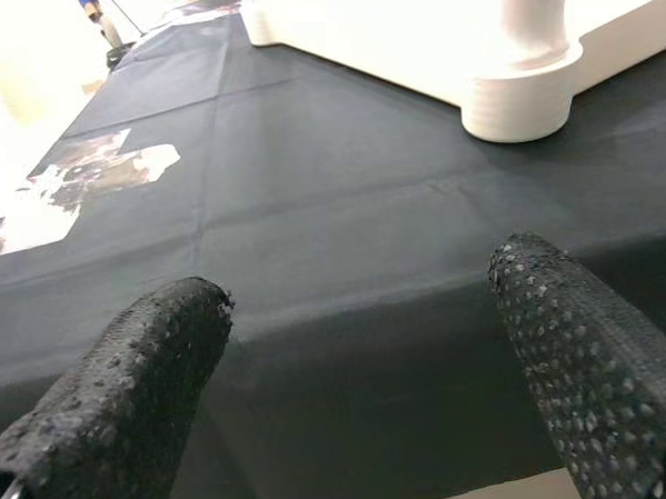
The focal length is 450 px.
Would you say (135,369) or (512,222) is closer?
(135,369)

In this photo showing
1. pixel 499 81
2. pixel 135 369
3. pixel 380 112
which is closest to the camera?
pixel 135 369

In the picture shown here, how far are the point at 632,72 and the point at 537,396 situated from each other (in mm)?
259

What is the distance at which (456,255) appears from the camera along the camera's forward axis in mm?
178

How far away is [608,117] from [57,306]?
11.05 inches

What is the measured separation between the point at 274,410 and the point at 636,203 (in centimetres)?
16.2

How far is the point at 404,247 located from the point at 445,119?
117 mm

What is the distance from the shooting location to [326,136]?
282 mm

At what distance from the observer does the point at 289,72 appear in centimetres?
39.7

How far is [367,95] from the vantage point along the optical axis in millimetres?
321

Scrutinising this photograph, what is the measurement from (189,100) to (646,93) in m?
0.326

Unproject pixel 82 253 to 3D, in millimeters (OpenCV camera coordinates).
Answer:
(-128, 2, 233)

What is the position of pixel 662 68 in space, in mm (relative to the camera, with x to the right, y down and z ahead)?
(185, -102, 256)

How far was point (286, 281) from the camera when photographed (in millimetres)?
185

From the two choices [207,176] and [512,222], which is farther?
[207,176]

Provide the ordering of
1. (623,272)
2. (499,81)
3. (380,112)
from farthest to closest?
(380,112)
(499,81)
(623,272)

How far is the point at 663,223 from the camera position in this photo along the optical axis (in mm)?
168

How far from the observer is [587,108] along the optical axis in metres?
0.241

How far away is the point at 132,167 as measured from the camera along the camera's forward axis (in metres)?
0.304

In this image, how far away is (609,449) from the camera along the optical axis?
2.43 inches

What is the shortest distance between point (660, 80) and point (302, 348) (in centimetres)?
24.1

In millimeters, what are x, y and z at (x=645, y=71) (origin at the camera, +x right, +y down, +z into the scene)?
(177, -101, 258)

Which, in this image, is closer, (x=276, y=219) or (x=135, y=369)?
(x=135, y=369)
